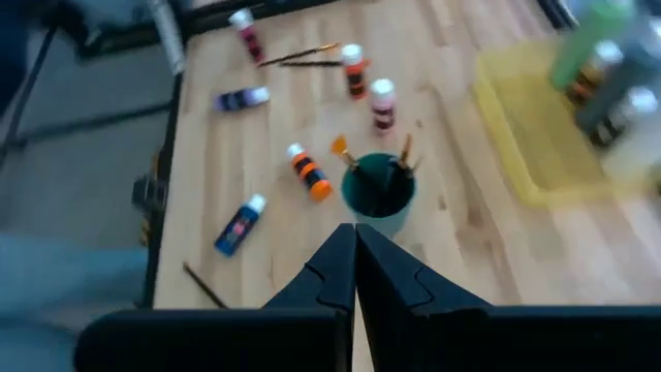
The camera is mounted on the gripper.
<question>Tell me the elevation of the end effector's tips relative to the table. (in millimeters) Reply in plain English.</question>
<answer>To bring its tips level with the table, the hand must descend 365mm.</answer>
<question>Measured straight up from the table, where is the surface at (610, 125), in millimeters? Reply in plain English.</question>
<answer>Measured up from the table, the surface at (610, 125) is at 55mm.</answer>
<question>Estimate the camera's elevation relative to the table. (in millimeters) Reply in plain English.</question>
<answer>The camera is 471mm above the table.</answer>
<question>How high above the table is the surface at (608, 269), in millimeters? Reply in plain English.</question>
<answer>Relative to the table, the height of the surface at (608, 269) is 0mm.</answer>
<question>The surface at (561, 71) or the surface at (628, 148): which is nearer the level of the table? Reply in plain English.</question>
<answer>The one that's lower is the surface at (561, 71).</answer>
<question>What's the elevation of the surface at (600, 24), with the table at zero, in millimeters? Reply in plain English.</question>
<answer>Relative to the table, the height of the surface at (600, 24) is 123mm.</answer>
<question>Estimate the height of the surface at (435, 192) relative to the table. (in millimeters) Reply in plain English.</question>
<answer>Measured up from the table, the surface at (435, 192) is at 0mm.</answer>
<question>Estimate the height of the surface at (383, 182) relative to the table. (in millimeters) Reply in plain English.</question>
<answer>Relative to the table, the height of the surface at (383, 182) is 92mm.</answer>
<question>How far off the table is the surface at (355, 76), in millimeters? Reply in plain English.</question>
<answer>Relative to the table, the height of the surface at (355, 76) is 57mm.</answer>
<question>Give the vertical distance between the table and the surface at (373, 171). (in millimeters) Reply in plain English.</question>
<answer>Measured up from the table, the surface at (373, 171) is at 106mm.</answer>
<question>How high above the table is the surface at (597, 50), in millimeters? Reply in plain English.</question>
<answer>The surface at (597, 50) is 98mm above the table.</answer>
